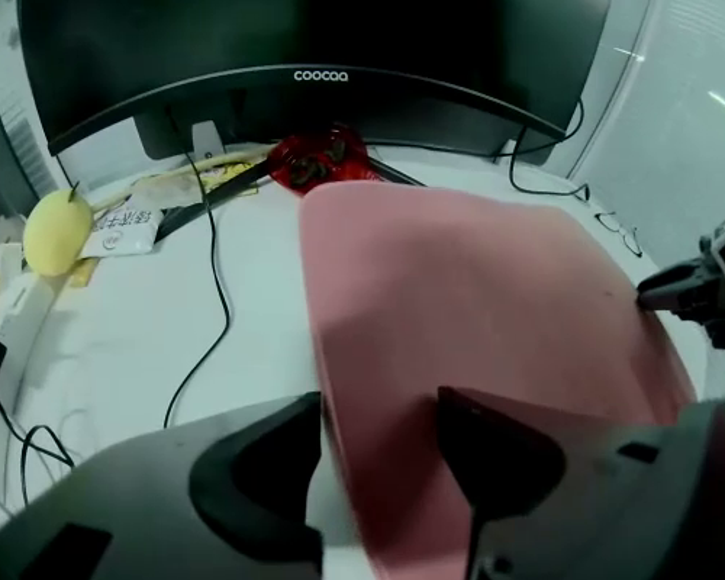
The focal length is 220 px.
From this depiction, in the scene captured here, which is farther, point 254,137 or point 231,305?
point 254,137

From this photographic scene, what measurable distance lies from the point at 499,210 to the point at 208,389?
12.48 inches

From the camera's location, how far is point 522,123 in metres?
0.179

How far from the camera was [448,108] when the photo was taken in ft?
0.790

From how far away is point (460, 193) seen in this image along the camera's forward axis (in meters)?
0.223

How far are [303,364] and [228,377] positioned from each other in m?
0.045

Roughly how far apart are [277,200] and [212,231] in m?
0.070

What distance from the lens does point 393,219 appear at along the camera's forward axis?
180mm

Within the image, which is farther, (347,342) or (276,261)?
(276,261)

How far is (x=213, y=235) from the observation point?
17.1 centimetres

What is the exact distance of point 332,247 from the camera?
0.157 metres

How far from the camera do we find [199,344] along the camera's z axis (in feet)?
0.392

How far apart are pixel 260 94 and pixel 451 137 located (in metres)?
0.300

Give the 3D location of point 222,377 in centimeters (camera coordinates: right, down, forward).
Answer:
(-8.1, 5.1, 11.2)

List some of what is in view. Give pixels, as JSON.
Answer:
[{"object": "curved monitor", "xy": [318, 32]}]

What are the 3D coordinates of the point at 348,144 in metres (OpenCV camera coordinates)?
(-0.017, -0.157, 0.209)

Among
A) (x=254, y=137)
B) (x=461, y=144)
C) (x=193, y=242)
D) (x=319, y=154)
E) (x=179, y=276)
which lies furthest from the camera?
(x=461, y=144)

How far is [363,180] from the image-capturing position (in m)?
0.197
